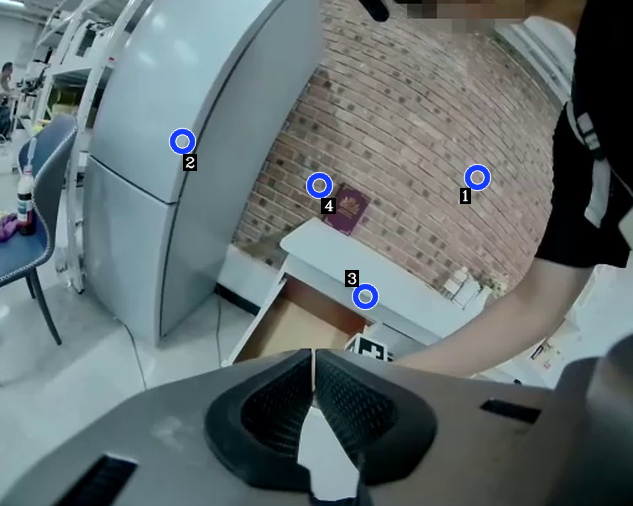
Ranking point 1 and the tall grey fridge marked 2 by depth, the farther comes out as point 1.
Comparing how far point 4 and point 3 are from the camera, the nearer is point 3.
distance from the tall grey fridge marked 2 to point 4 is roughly 68cm
